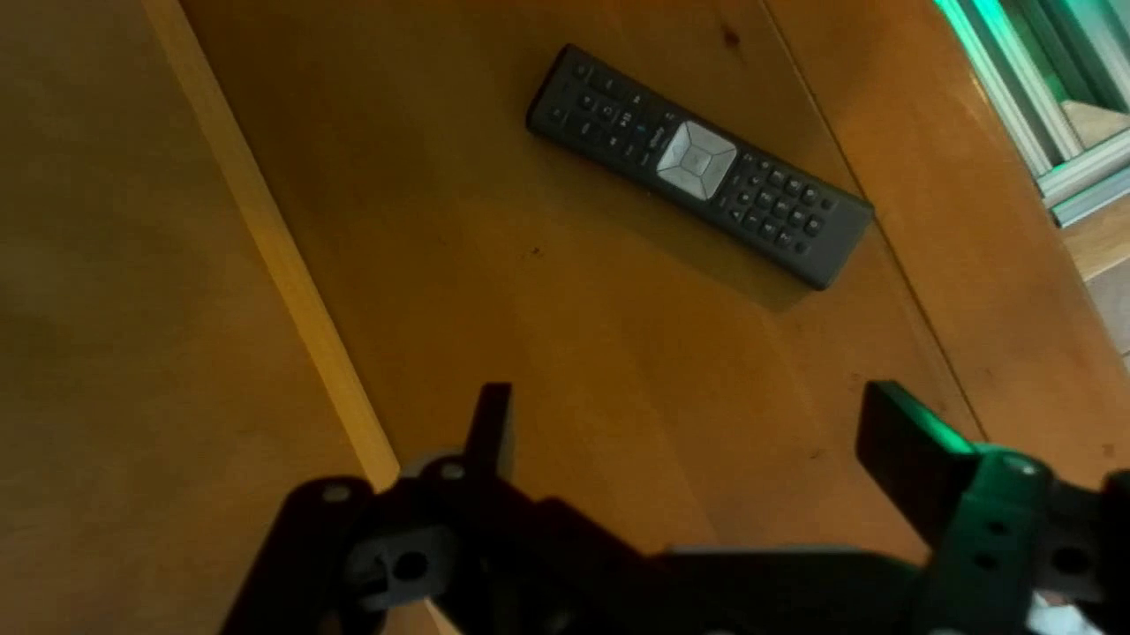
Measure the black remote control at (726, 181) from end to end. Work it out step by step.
Real size ≈ 19.2 cm
Endpoints: (544, 81), (851, 250)
Size in the image = √((851 - 544)² + (250 - 81)²) = 350 px
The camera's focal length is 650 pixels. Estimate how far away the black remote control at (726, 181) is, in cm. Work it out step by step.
Depth = focal length × real size / size in the image = 650 × 19.2 / 350 = 35.7 cm
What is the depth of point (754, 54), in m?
0.363
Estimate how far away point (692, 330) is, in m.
0.369
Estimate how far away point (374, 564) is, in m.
0.109
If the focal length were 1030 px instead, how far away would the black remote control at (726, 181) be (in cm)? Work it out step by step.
Depth = focal length × real size / size in the image = 1030 × 19.2 / 350 = 56.5 cm
